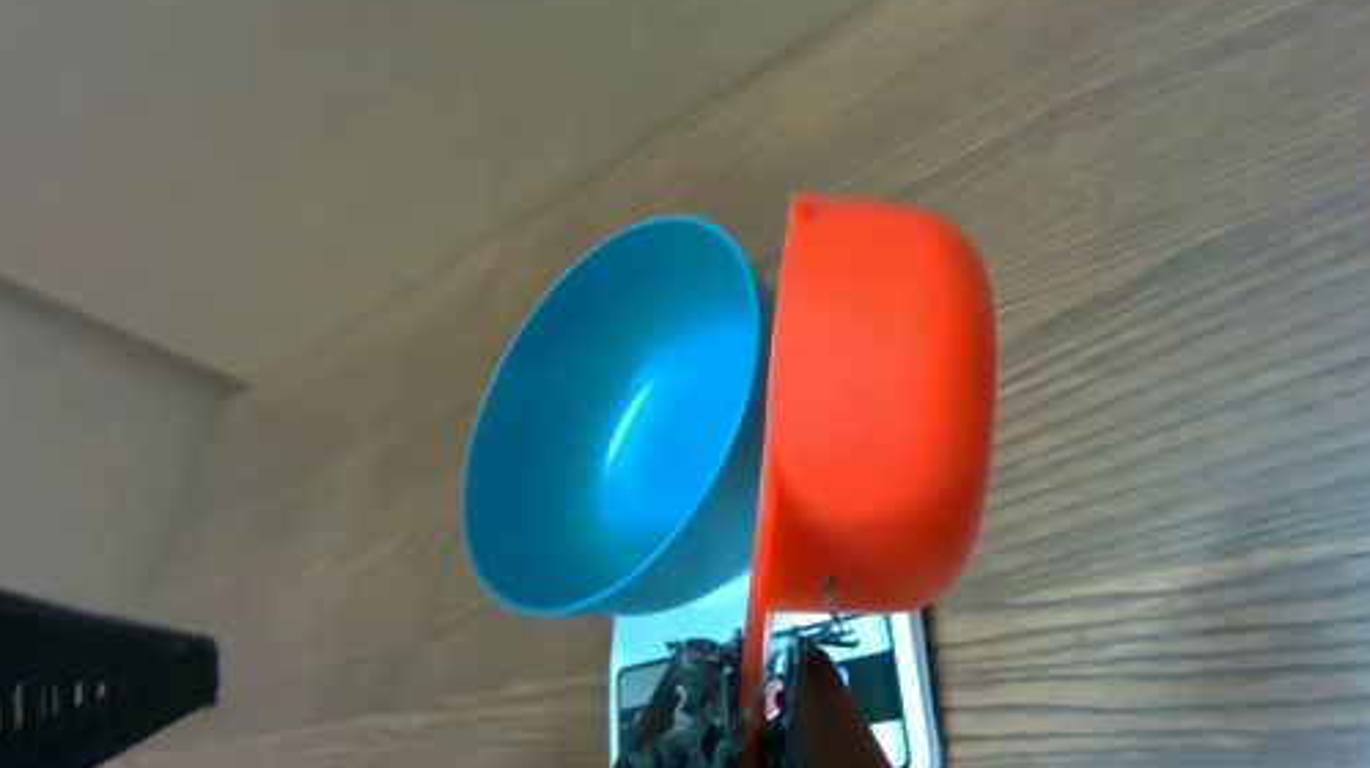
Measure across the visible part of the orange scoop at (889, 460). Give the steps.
True span ~ 2.4 cm
Edges: (764, 449), (986, 469)
Span in pixels = sqrt((986 - 764)**2 + (469 - 449)**2) = 223 px
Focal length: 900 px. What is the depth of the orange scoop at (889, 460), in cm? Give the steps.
Depth = focal length * true span / span in pixels = 900 * 2.4 / 223 = 9.7 cm
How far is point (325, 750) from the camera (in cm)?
55.4
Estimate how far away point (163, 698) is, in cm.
23.8
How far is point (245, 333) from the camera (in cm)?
86.4
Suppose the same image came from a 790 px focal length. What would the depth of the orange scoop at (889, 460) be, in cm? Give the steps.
Depth = focal length * true span / span in pixels = 790 * 2.4 / 223 = 8.5 cm
